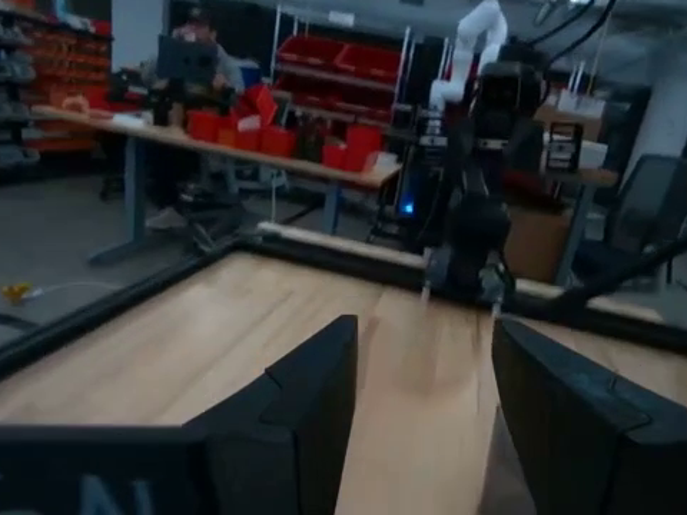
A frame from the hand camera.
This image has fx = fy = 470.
How much larger is the depth of pixel <630, 50> than that of pixel <547, 415> in cm? Spell it out. Four hundred seventeen centimetres.
Can you estimate how far pixel <547, 415> is from pixel <495, 33> in cm? Spell it out. Two hundred twenty-six centimetres.
Depth reading at pixel <135, 139> in cm? Spell it out. Two hundred sixty-nine centimetres.
If you stretched a string from pixel <630, 50> straight to pixel <29, 219>, how long would it be in cm? Spell it out. Five hundred twenty-four centimetres.
Depth reading at pixel <339, 283> in cm? Spell it out. Seventy centimetres.
Is pixel <418, 355> in excess of 77 centimetres from the lens? Write 1 for yes and 0 for no. 0
What depth does the camera see pixel <29, 219> at in cm? Spell it out. Three hundred eighteen centimetres.
